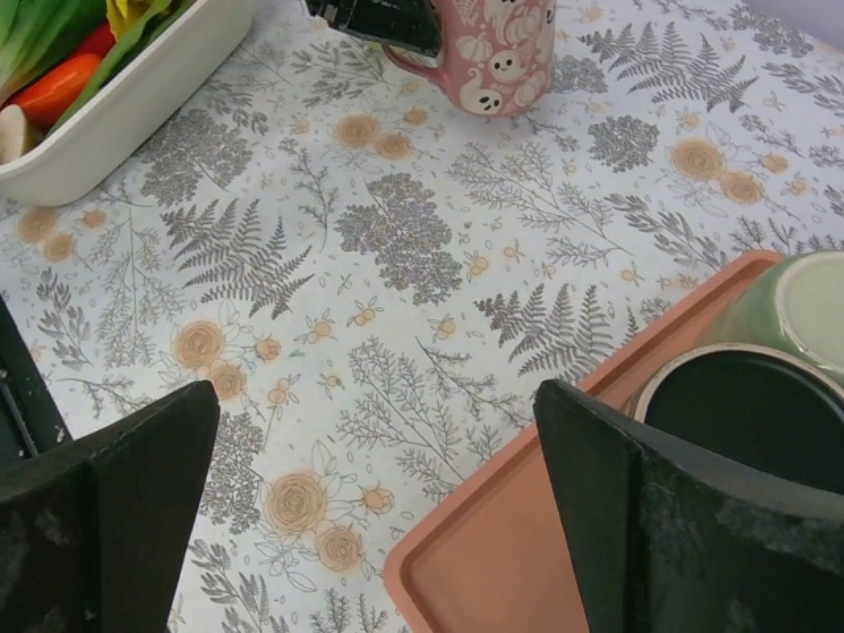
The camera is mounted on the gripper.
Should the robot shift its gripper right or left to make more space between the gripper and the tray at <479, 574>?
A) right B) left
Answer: B) left
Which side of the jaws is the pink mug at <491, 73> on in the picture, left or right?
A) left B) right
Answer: B) right
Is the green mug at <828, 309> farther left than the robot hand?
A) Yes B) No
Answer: B) No
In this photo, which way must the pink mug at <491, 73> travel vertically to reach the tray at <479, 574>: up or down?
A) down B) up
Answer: A) down
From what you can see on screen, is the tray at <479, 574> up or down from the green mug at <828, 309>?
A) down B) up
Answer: A) down
